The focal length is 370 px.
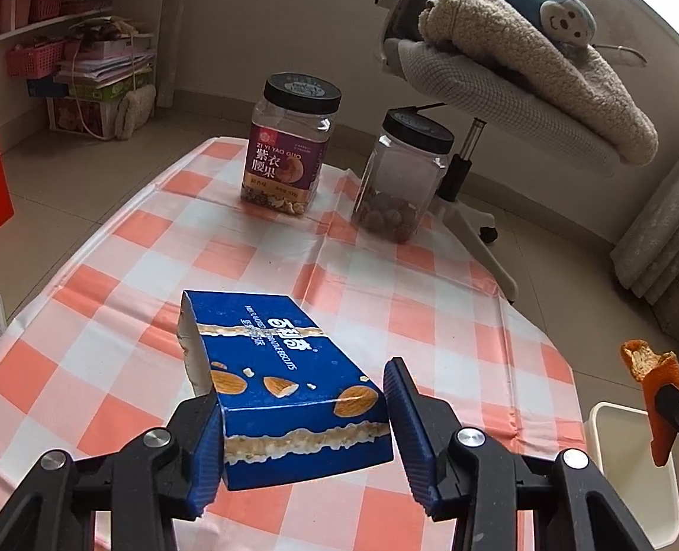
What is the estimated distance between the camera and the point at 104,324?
286mm

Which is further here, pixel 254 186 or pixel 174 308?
pixel 254 186

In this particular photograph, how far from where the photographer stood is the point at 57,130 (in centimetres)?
98.5

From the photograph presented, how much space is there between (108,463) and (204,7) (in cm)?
142.6

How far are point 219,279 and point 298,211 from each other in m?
0.163

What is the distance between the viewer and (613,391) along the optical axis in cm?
80.4

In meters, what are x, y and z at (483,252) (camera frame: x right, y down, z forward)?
(0.359, -0.057, 0.860)

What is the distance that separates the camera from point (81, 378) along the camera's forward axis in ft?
0.798

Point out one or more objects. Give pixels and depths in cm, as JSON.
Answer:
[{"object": "blue biscuit box", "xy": [281, 382], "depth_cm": 11.2}, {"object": "checkered table", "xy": [382, 302], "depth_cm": 40.9}, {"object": "purple label", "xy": [290, 148], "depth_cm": 41.4}]

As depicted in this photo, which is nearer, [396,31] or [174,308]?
[174,308]

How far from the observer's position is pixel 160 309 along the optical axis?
320 mm

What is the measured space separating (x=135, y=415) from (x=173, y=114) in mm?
1343

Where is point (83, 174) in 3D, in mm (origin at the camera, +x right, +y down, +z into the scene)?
(-747, -305, 852)

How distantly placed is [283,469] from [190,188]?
454 millimetres

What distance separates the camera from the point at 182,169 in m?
0.498

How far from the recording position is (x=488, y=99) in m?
0.454

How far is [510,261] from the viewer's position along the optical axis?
109.2 cm

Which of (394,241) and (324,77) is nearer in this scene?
(394,241)
